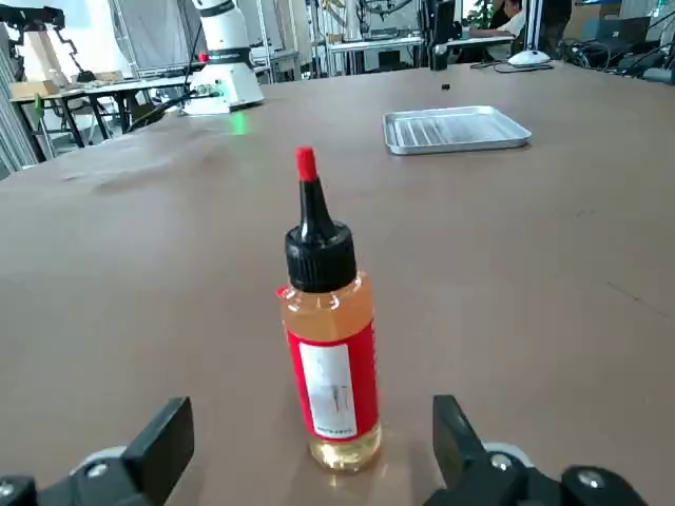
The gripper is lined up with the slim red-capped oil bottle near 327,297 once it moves 0.5 centimeters right and 4.4 centimeters up.
